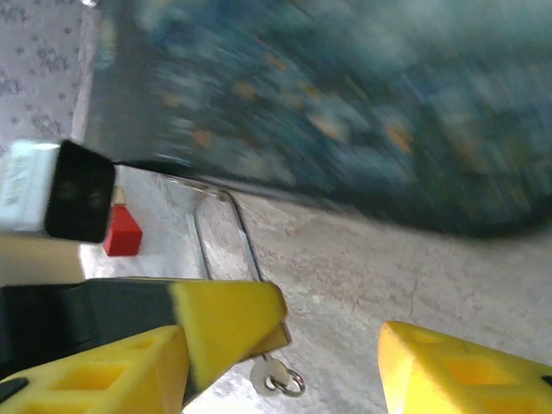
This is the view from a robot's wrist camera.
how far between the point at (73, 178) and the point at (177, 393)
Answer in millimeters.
100 millimeters.
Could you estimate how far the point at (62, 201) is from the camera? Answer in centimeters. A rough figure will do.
14 centimeters.
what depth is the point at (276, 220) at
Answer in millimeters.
212 millimeters.
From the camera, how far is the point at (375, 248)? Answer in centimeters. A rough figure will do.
16 centimeters.
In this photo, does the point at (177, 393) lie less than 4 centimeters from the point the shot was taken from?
No.
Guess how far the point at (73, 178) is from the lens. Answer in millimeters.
143 millimeters.
